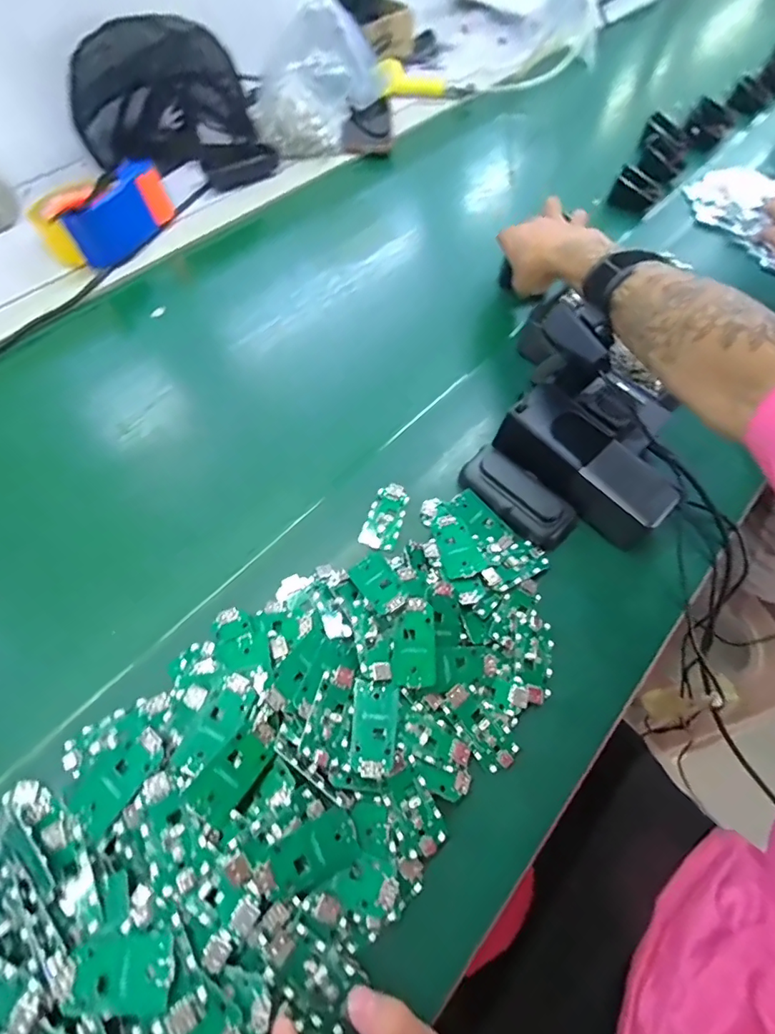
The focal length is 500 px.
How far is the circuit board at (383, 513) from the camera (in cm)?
44.5
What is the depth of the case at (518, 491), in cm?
45.2
